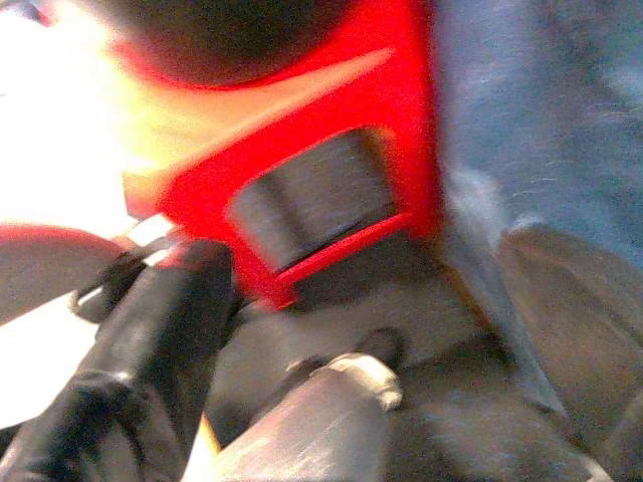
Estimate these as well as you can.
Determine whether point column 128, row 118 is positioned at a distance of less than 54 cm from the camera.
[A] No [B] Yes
B

